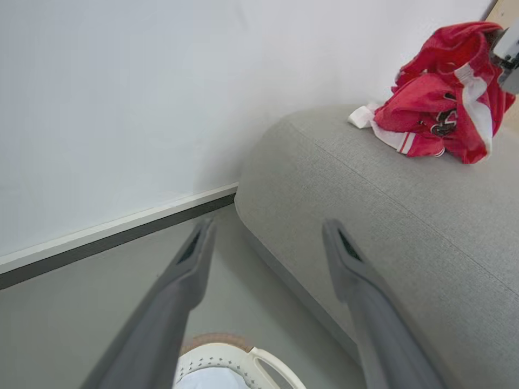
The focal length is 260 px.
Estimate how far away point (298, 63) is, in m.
0.581
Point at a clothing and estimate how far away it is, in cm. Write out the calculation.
Location: (448, 104)
Edge pixels: (403, 67), (504, 113)
Span in pixels = sqrt((504 - 403)^2 + (113 - 67)^2) = 111 px
Physical span ≈ 15.6 cm
Distance = focal length * physical span / span in pixels = 260 * 15.6 / 111 = 36.5 cm
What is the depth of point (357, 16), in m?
0.603
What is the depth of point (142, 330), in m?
0.062
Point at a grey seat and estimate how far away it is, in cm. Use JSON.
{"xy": [463, 228], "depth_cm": 33.0}
